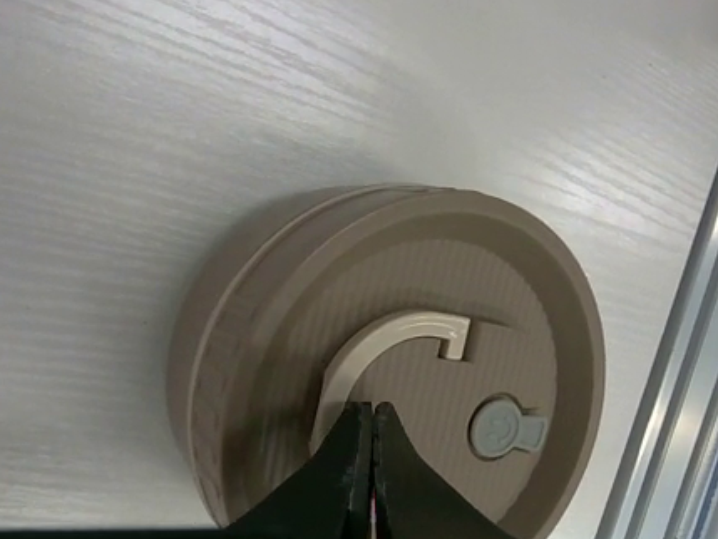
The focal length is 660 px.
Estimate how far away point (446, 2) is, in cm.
20.7
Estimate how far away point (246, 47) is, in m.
0.18
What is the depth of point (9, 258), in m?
0.17
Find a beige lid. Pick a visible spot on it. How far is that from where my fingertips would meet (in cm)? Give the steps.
Where the fingertips would meet: pixel (369, 420), depth ~ 14.9 cm
Beige lid: pixel (435, 302), depth ~ 16.3 cm
Forward = object depth - fingertip depth = 16.3 - 14.9 = 1.4 cm
Right of the fingertips ~ 1.7 cm
Down from the fingertips ~ -2.8 cm
Total distance = sqrt(forward**2 + right**2 + down**2) = sqrt(1.4**2 + 1.7**2 + (-2.8)**2) = 3.6 cm
